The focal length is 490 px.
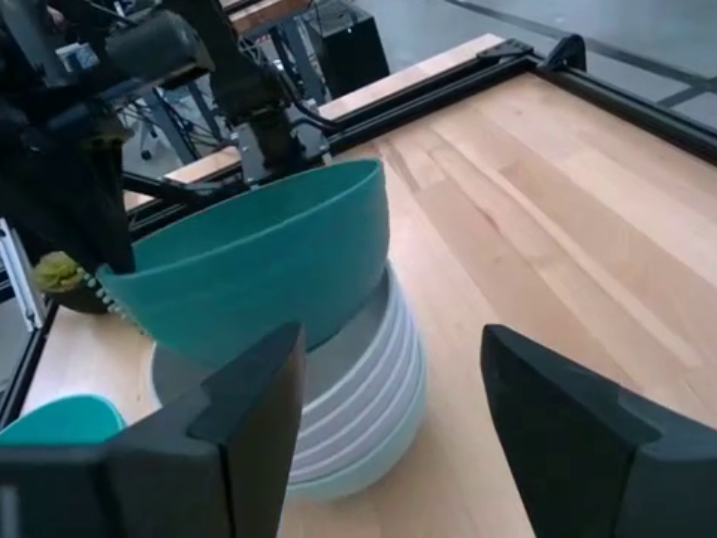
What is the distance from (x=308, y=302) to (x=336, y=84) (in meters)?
2.586

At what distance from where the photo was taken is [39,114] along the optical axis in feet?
0.685

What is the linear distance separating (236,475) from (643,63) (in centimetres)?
295.4

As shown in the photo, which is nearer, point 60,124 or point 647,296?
point 60,124

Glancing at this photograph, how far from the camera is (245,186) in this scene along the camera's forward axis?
66.3 cm

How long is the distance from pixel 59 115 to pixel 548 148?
0.473 meters

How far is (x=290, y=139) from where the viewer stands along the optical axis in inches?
25.62

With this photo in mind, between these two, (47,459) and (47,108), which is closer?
(47,459)

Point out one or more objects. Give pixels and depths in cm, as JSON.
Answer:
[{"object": "teal bowl", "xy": [251, 269], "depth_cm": 18.8}]

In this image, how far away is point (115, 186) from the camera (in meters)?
0.236

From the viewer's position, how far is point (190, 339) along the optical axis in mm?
209

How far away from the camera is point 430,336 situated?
1.291 ft

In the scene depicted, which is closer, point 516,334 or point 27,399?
point 516,334

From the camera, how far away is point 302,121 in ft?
2.310

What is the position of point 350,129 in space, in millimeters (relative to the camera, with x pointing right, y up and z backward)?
(-12, 200, -687)

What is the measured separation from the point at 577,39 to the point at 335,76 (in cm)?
209.2

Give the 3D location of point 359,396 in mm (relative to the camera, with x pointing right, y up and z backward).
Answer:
(0, -63, -238)

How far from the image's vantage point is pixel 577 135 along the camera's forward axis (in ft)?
1.737
